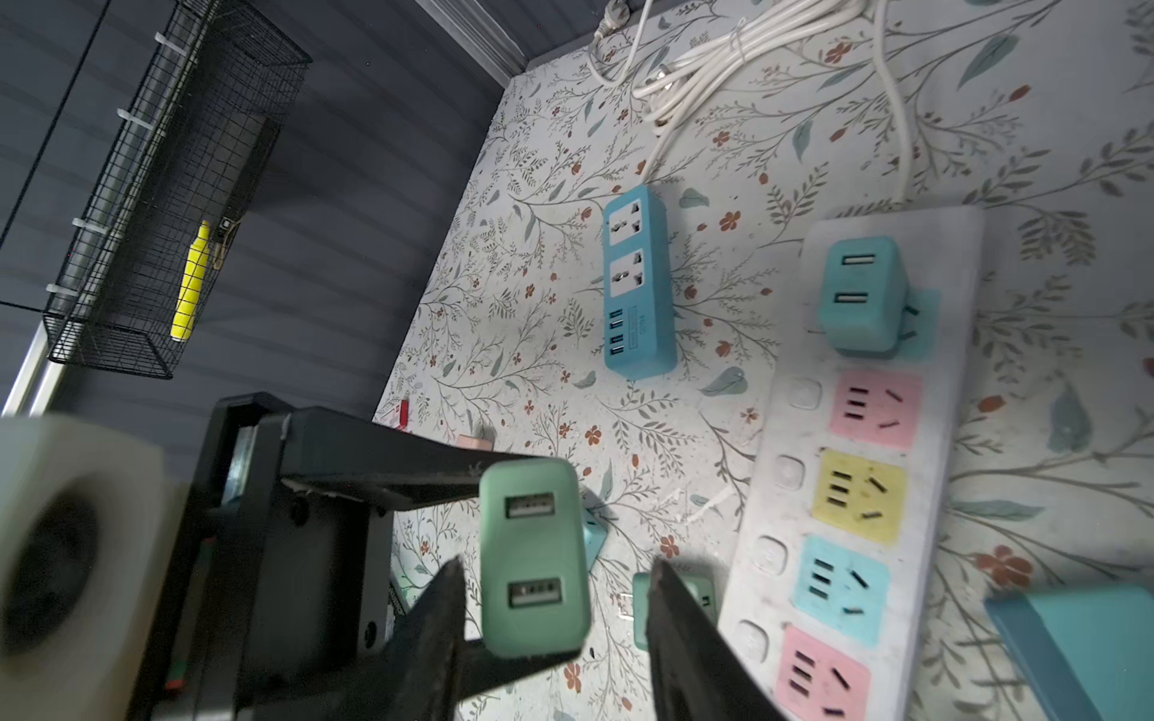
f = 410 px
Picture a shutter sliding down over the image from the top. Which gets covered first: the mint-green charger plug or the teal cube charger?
the teal cube charger
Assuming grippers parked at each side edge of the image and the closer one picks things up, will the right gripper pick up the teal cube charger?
yes
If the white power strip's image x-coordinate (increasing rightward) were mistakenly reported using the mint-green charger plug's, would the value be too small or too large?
too small
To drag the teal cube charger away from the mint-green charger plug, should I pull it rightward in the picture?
yes
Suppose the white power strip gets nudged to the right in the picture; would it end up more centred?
no
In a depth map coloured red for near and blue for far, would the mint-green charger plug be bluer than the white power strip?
no
